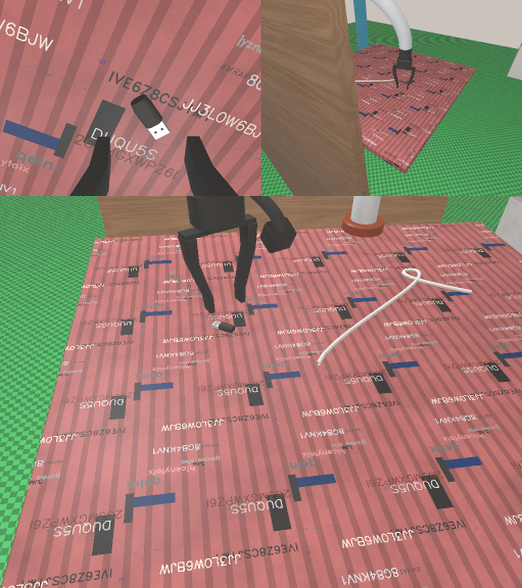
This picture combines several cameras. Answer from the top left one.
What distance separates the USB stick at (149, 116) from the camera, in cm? 19.3 cm
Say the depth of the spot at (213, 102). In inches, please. 7.8 in
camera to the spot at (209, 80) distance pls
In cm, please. 19.1 cm
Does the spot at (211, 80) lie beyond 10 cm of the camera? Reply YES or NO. YES
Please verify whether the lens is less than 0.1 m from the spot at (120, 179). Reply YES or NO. NO
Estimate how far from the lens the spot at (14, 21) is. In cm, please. 17.4 cm
